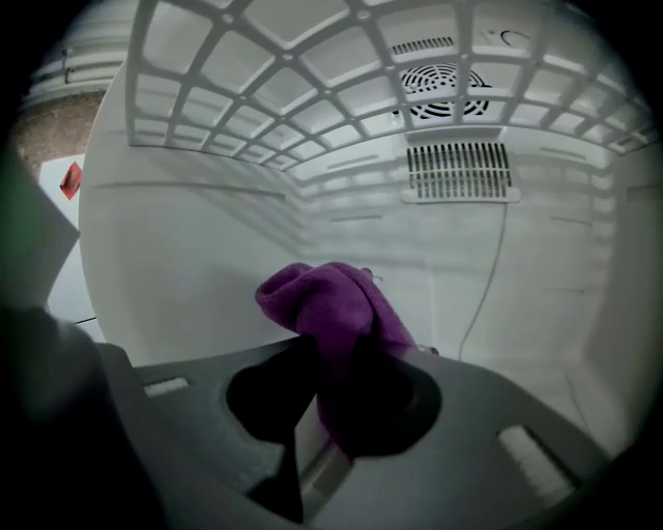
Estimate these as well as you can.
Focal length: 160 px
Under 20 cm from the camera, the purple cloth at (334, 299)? yes
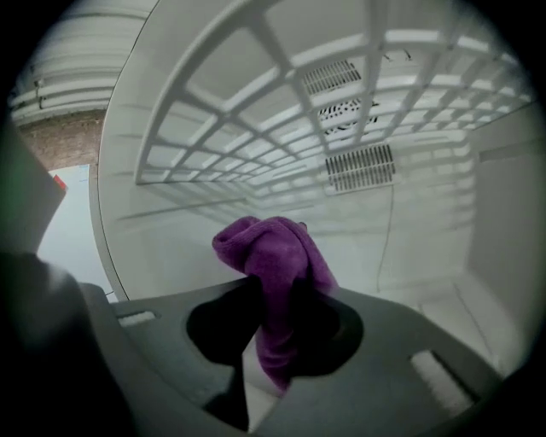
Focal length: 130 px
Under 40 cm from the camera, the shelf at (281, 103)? yes
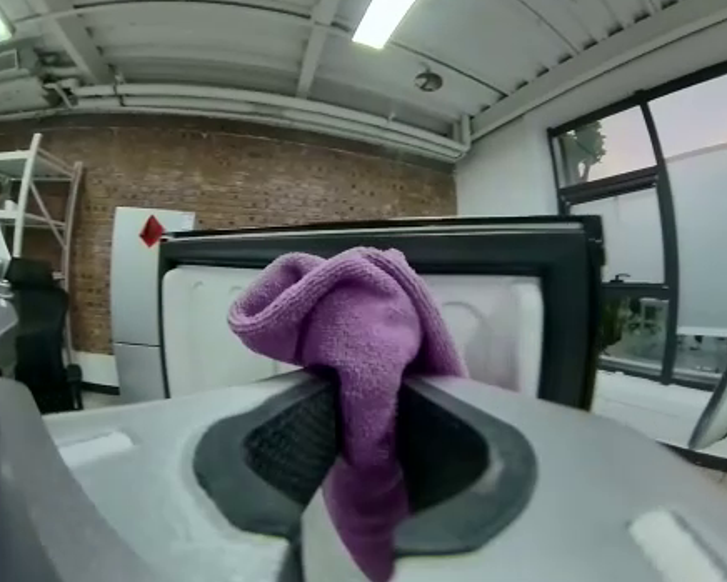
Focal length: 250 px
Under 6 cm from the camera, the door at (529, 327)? no
